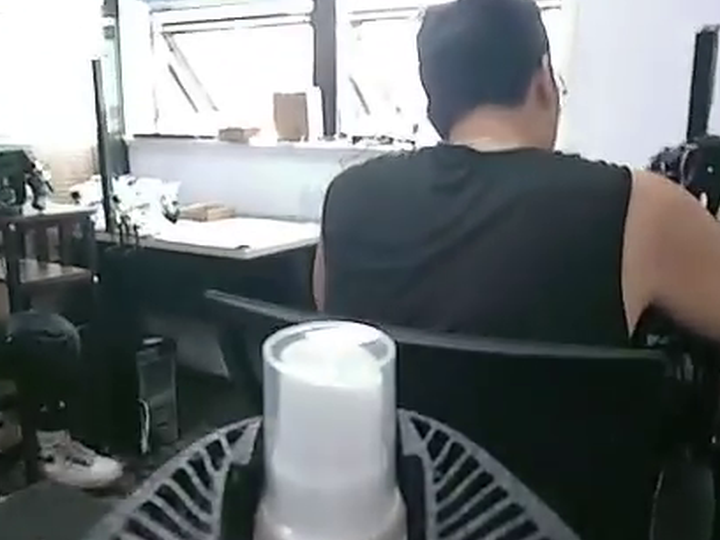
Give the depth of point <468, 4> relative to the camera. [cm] 88.5 cm
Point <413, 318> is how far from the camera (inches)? 32.7 in
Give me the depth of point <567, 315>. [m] 0.789 m
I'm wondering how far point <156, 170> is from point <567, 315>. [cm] 240.7 cm
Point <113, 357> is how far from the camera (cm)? 224.8 cm
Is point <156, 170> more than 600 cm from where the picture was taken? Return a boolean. false
